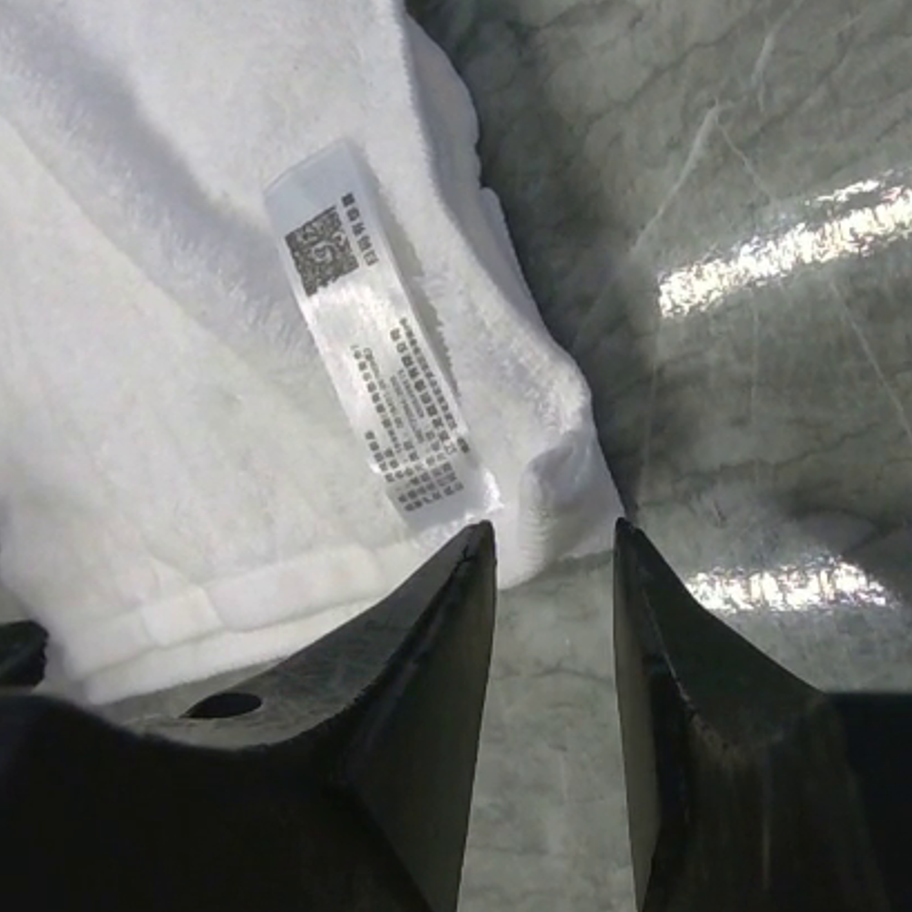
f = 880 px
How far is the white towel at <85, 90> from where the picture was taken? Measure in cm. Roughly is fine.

24 cm

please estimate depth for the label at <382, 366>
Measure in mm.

187 mm

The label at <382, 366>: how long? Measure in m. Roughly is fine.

0.08 m

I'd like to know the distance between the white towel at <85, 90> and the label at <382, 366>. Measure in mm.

133 mm

